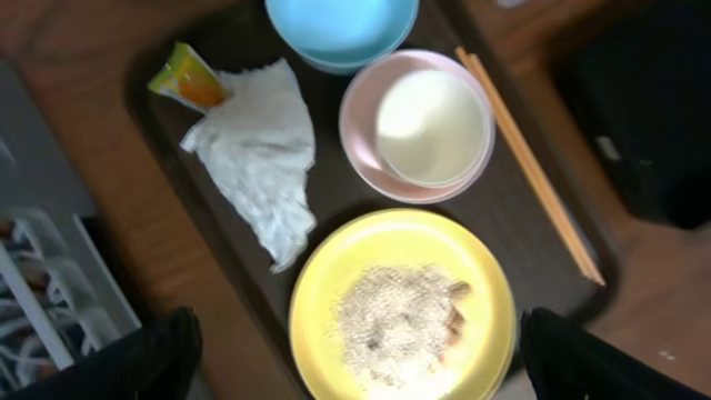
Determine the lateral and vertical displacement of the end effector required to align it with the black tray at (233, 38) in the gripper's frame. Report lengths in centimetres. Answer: The in-plane displacement from the gripper axis to the black tray at (233, 38) amounts to 11.1 centimetres to the left and 6.2 centimetres up.
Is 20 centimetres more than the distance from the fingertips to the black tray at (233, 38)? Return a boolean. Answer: false
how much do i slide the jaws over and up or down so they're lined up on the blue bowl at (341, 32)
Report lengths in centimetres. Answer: You point straight at the blue bowl at (341, 32) after moving 1.4 centimetres to the left and 6.6 centimetres up.
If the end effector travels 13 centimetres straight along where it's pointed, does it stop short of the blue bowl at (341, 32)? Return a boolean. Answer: true
